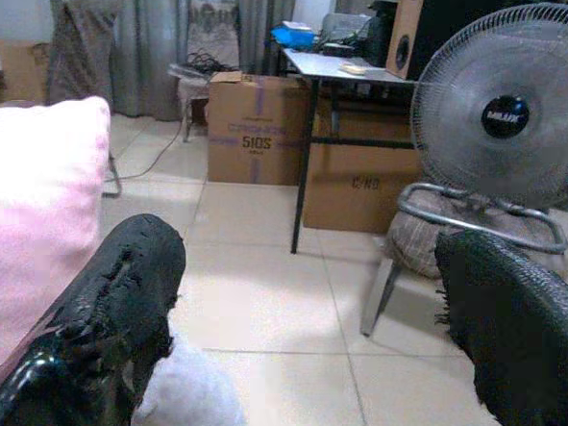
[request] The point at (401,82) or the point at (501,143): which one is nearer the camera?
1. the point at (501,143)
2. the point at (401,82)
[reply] 1
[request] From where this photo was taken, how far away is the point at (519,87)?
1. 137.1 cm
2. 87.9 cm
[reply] 2
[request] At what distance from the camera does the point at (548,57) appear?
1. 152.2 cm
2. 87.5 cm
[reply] 2
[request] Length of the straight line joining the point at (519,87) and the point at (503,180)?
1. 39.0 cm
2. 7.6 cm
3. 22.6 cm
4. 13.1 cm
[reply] 3
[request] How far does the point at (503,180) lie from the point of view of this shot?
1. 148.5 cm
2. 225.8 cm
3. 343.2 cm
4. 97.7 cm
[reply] 4
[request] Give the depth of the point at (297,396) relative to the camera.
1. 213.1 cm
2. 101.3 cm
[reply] 2
